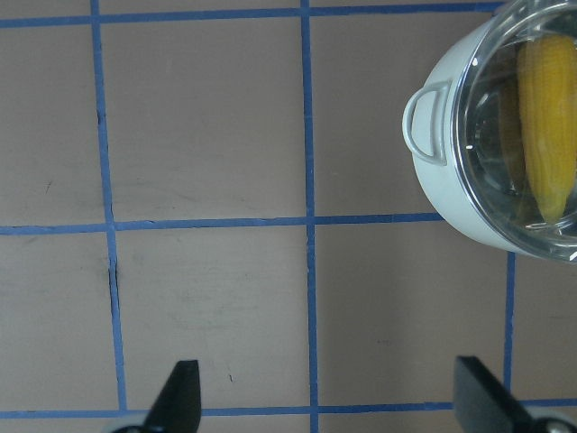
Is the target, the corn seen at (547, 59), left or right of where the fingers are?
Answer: Right
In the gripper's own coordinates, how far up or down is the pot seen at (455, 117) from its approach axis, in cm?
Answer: Up 12.3 centimetres
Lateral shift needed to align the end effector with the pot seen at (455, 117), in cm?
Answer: Right 13.1 centimetres
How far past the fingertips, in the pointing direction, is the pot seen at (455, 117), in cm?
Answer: 21.5 centimetres
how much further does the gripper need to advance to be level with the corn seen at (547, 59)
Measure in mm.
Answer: 246 millimetres
